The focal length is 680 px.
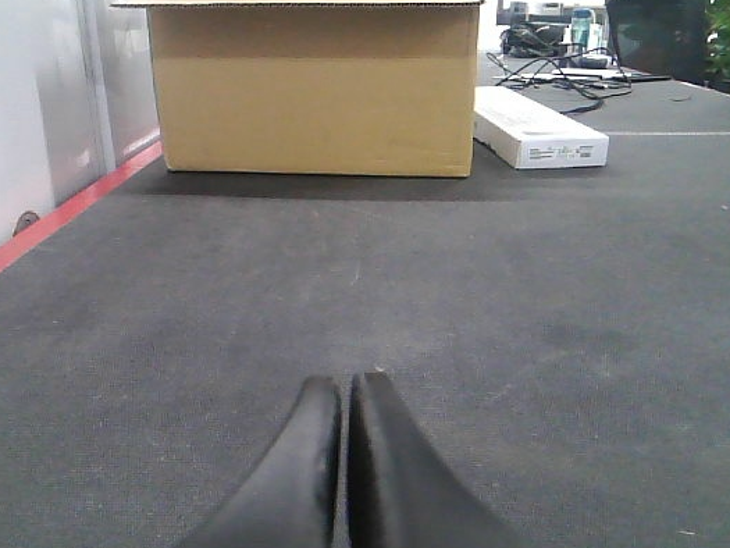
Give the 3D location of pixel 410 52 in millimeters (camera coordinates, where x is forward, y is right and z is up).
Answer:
(925, 63, 300)

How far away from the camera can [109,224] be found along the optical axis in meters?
0.81

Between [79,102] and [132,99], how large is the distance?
0.22m

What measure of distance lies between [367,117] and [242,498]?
0.93 metres

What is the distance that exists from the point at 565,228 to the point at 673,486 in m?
0.44

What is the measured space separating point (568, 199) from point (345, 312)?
1.448 ft

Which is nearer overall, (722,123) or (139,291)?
(139,291)

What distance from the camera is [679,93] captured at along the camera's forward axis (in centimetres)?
179.0

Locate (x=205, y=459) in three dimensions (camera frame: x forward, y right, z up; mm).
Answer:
(403, -92, -107)

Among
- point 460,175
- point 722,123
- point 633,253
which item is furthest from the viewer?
point 722,123

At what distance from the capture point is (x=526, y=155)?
3.407ft

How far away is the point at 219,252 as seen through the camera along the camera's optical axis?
0.72 metres

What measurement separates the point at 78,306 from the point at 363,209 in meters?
0.38

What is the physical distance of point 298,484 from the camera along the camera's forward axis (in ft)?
0.27

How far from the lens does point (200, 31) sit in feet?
3.07

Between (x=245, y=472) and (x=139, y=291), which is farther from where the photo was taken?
(x=139, y=291)

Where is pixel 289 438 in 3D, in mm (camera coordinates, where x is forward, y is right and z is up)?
(92, -10, -22)

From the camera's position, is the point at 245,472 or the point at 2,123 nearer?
the point at 245,472

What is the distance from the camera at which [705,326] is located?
563 millimetres

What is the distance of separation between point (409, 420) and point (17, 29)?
2.981ft

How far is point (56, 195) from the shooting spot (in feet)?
3.06

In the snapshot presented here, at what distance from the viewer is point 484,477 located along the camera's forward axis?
39.1 cm

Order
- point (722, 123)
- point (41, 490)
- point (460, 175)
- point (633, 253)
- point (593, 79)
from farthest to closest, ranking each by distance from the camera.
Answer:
point (593, 79), point (722, 123), point (460, 175), point (633, 253), point (41, 490)
